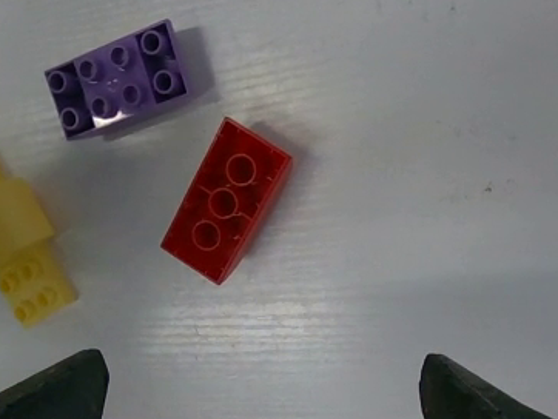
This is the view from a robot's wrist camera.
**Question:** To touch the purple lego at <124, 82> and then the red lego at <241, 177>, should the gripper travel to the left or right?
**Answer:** right

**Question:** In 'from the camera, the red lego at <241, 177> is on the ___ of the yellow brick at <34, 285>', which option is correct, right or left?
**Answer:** right

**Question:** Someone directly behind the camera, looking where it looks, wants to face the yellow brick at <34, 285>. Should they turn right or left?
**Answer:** left

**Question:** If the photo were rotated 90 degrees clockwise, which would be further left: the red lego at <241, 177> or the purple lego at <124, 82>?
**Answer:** the red lego

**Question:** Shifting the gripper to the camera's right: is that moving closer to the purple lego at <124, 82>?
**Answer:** no

